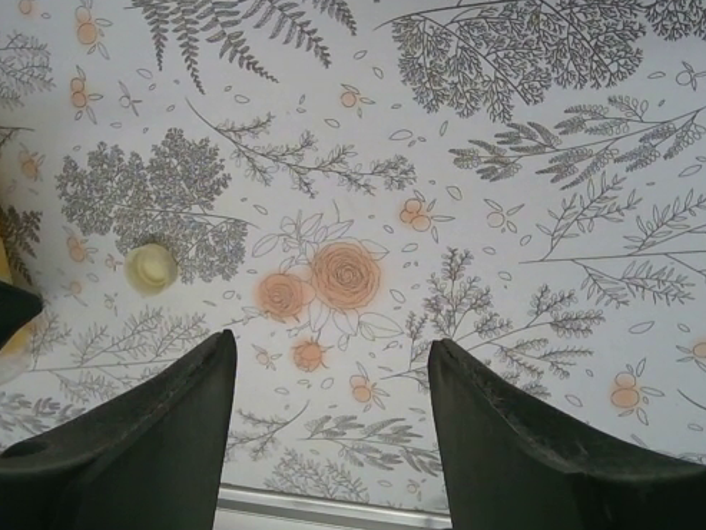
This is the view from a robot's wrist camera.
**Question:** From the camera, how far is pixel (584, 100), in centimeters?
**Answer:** around 25.5 cm

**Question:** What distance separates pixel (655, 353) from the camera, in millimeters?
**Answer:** around 277 mm

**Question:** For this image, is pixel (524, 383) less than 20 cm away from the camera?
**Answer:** no

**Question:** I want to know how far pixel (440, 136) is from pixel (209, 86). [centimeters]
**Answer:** around 12.6 cm

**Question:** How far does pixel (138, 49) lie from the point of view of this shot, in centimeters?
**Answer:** around 30.5 cm

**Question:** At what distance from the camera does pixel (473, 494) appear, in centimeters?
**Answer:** around 10.1 cm

